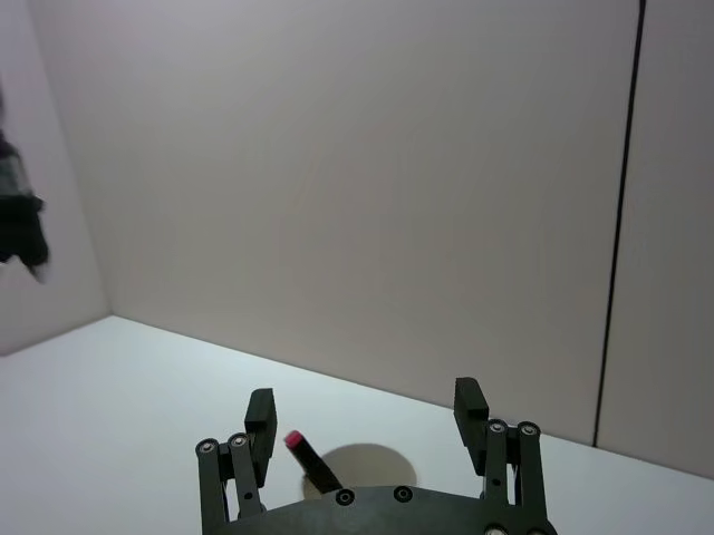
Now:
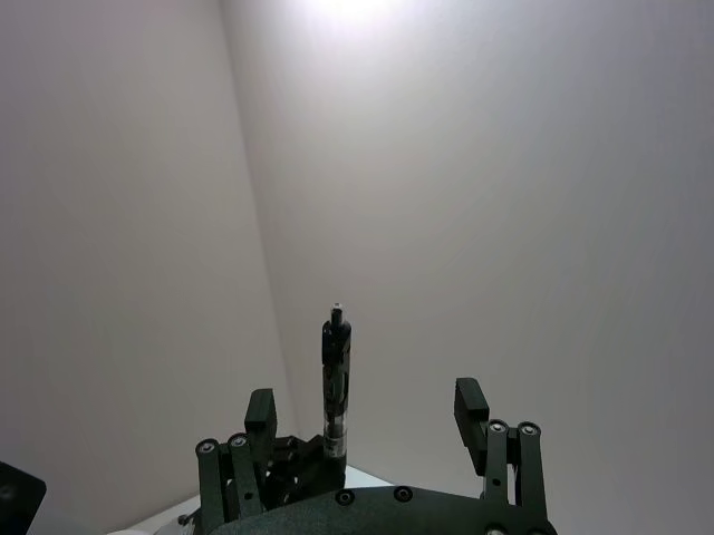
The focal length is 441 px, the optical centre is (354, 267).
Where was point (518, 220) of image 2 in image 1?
[339, 42]
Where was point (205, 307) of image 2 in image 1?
out of view
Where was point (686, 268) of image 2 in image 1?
[484, 99]
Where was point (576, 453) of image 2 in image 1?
[375, 287]
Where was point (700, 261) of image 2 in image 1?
[496, 92]
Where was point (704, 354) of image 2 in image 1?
[487, 185]
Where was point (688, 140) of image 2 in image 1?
out of view
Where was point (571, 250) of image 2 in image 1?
[388, 79]
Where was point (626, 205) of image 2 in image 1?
[442, 29]
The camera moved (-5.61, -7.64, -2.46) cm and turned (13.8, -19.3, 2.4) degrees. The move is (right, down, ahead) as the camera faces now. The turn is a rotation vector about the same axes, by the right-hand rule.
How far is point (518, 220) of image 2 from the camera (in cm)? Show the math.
Match in image 1: (339, 42)
Lens distortion: small
Corrected for the turn = (339, 42) rotated by (-13.8, 19.3, -2.4) degrees = (480, 155)
Disparity in y = 155 - 220 = -65 px
Pixels from centre = 155 - 267 = -112 px
Depth = (focal length × move down - pixels from centre × move ahead) / disparity = (441 × (-7.64) - (-112) × (-2.46)) / (-65) = (-3369.24 - 275.52) / (-65) = -3644.76 / (-65) = 56.1 cm
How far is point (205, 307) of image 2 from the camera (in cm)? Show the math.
Match in image 1: out of view, so can't triangulate
Depth by eye ≈ 89.0 cm
